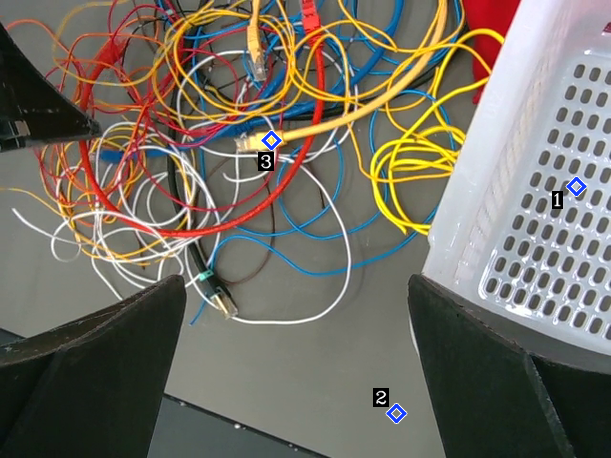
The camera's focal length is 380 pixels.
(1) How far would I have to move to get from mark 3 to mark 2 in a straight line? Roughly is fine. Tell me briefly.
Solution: Roughly 9 inches.
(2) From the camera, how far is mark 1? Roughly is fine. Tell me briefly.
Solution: 10 inches from the camera.
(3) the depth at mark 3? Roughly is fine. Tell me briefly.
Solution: Mark 3 sits about 12 inches away.
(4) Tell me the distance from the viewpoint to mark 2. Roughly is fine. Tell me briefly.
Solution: The depth is 11 inches.
